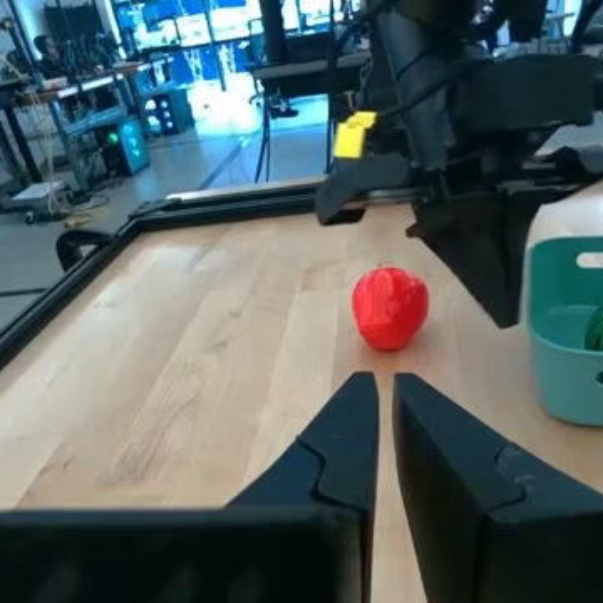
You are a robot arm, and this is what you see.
In this wrist-cam shot, is the red fruit at x=391, y=295 right of the fingers?
[1] No
[2] Yes
[2] Yes
How far does the arm still need to advance before the fingertips are even with the red fruit at x=391, y=295?
[1] 46.6 cm
[2] 121.2 cm
[3] 75.1 cm
[4] 28.9 cm
[4] 28.9 cm
